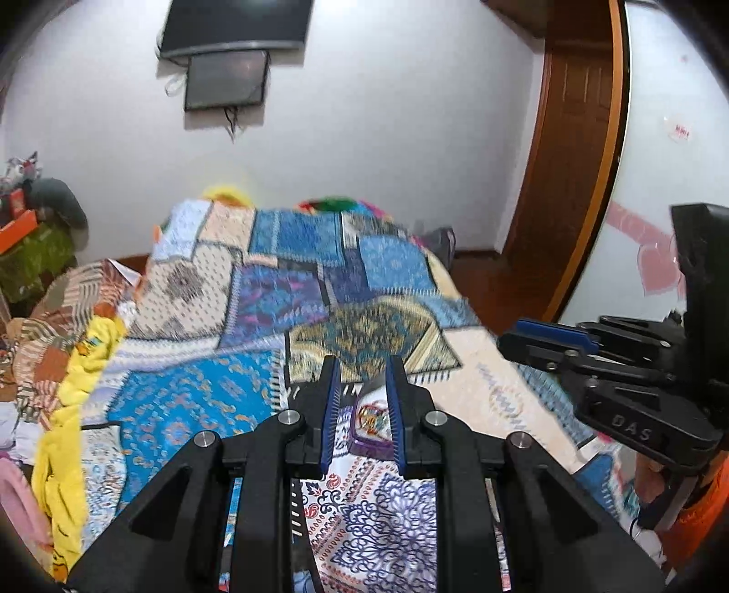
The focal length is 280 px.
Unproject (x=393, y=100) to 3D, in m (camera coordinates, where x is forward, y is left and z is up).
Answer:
(1.286, -0.157, 1.078)

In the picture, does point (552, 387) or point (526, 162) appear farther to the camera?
point (526, 162)

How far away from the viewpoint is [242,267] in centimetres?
59.5

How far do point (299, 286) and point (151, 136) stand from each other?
48.94 inches

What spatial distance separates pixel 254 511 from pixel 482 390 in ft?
1.17

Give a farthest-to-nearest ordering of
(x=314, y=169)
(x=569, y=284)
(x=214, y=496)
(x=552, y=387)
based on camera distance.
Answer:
1. (x=314, y=169)
2. (x=569, y=284)
3. (x=552, y=387)
4. (x=214, y=496)

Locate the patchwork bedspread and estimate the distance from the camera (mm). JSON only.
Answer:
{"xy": [192, 402], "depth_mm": 262}

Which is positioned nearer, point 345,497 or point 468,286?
point 345,497

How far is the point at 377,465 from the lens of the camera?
0.785 ft

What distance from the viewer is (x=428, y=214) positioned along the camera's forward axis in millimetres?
1823

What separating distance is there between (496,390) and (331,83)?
4.870ft

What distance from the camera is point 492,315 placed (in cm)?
160.4

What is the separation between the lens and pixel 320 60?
1032mm

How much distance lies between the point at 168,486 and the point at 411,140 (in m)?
1.74

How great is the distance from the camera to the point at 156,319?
0.44 m

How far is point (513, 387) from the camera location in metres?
0.34

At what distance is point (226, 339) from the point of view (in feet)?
1.41

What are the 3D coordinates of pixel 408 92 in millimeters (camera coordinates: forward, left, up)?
(1282, -249, 1142)
